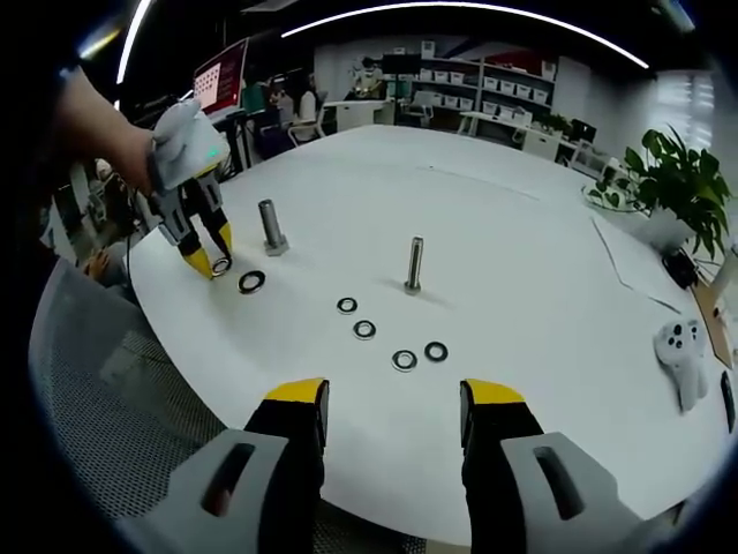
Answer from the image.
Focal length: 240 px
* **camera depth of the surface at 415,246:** 20.7 cm.
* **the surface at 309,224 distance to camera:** 33.6 cm.
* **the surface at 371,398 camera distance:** 16.3 cm.
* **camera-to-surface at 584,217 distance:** 40.2 cm.
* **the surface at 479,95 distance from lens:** 376.2 cm.
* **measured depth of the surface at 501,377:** 17.2 cm.
